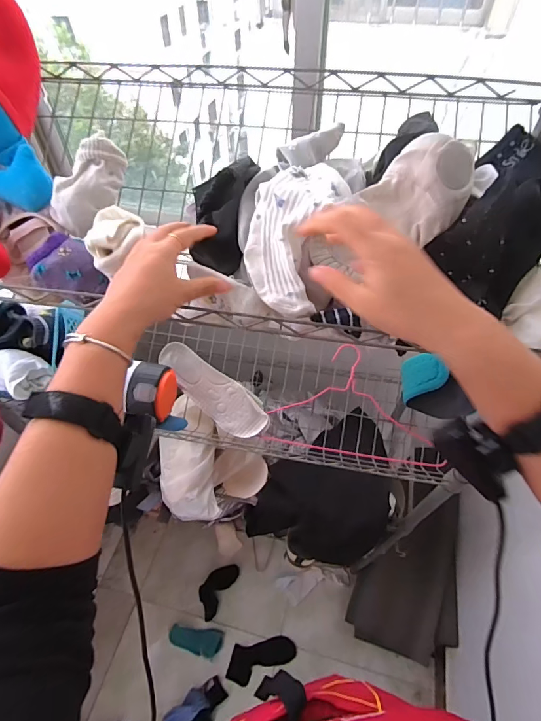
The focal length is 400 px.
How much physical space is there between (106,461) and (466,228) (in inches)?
16.13

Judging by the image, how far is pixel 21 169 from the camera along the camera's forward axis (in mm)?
496

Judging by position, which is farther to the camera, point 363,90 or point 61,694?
point 363,90

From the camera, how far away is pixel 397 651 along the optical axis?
3.941 ft

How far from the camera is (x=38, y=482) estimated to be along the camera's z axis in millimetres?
275

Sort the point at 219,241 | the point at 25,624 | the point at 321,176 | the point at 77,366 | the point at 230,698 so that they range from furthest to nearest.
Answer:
the point at 230,698 → the point at 219,241 → the point at 321,176 → the point at 77,366 → the point at 25,624

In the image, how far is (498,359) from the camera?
0.297 metres

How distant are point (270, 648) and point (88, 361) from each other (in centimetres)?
131.8

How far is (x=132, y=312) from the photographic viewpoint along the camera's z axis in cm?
36.1

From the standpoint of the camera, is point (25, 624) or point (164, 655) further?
point (164, 655)

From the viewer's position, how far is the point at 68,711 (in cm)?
24.5

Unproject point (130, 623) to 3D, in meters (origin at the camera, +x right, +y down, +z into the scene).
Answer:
(-0.476, 0.890, 1.347)

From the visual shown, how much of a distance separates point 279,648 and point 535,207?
4.574 feet

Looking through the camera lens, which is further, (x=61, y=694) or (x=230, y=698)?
(x=230, y=698)

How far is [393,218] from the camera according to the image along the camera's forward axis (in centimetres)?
44.2

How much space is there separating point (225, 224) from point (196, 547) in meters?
1.311

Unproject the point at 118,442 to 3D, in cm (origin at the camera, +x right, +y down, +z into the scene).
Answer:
(-12.9, 6.9, 33.6)

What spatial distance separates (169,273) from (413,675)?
1.461 meters

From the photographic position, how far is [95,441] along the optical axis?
0.312 m

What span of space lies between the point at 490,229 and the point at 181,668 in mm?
1454

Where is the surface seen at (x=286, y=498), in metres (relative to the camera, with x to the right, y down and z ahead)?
(0.038, 0.329, 0.945)

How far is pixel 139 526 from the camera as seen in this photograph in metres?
1.526

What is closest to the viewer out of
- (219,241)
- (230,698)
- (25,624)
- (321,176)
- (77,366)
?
(25,624)
